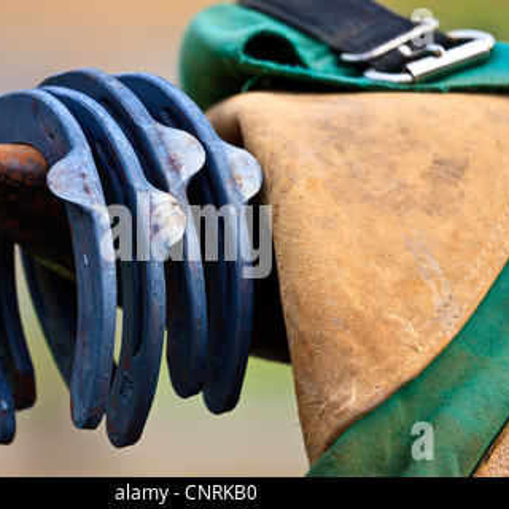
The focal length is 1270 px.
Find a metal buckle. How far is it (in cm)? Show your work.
Pixel: (441, 58)
Endpoints: (368, 78), (495, 40)
Span in pixels = sqrt((495 - 368)^2 + (78 - 40)^2) = 133 px
Real span ≈ 6.1 cm
Depth = focal length * real span / span in pixels = 1270 * 6.1 / 133 = 58.2 cm
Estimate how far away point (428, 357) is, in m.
0.47
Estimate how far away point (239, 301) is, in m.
0.48
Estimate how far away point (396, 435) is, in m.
0.46
